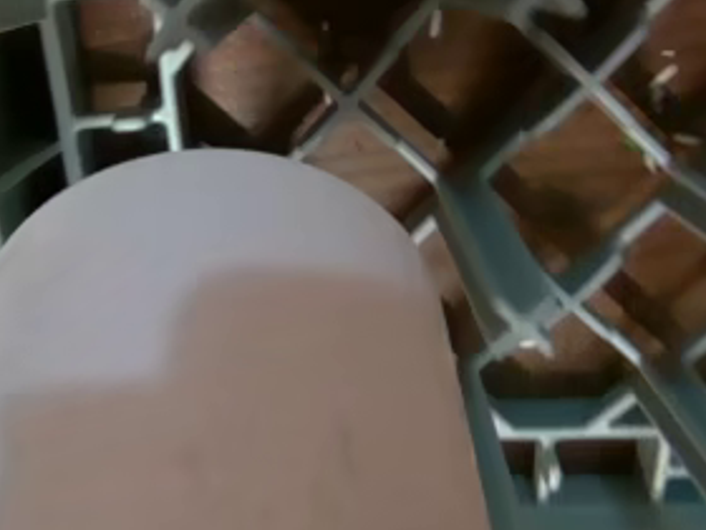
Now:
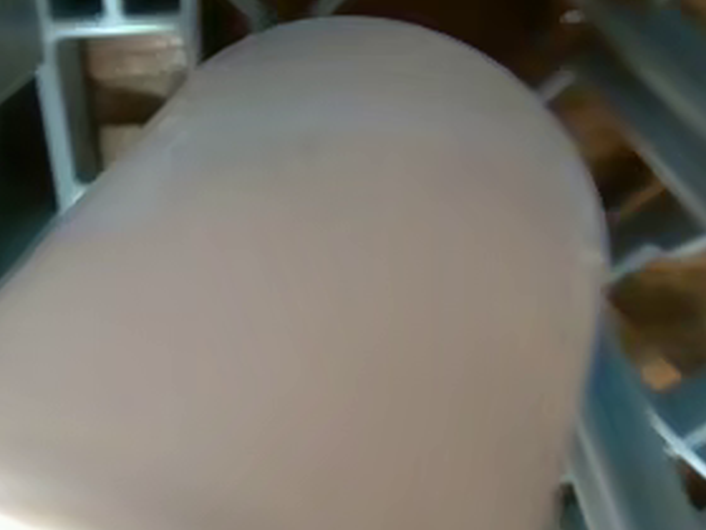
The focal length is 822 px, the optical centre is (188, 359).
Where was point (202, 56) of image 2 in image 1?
[165, 8]
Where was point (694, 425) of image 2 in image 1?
[580, 283]
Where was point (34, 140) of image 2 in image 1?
[38, 81]
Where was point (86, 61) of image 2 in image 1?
[78, 26]
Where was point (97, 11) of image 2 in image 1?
out of view
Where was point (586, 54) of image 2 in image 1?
out of view
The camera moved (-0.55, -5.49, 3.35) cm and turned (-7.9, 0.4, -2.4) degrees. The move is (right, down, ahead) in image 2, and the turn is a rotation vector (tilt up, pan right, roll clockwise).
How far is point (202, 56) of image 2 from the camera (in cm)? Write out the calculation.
Match in image 1: (165, 8)
Lens distortion: small
With the camera's turn undone = (165, 8) rotated by (7.9, -0.4, 2.4) degrees = (176, -136)
Disparity in y = -136 − 56 = -192 px
Pixels from centre = -136 − 359 = -495 px
Depth = (focal length × move down − pixels from centre × move ahead) ÷ disparity = (822 × (-5.49) − (-495) × 3.35) ÷ (-192) = (-4512.78 − (-1658.25)) ÷ (-192) = -2854.53 ÷ (-192) = 14.9 cm
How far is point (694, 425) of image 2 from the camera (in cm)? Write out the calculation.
Match in image 1: (580, 283)
Lens distortion: small
With the camera's turn undone = (580, 283) rotated by (7.9, -0.4, 2.4) degrees = (586, 184)
Disparity in y = 184 − 425 = -241 px
Pixels from centre = 184 − 359 = -175 px
Depth = (focal length × move down − pixels from centre × move ahead) ÷ disparity = (822 × (-5.49) − (-175) × 3.35) ÷ (-241) = (-4512.78 − (-586.25)) ÷ (-241) = -3926.53 ÷ (-241) = 16.3 cm
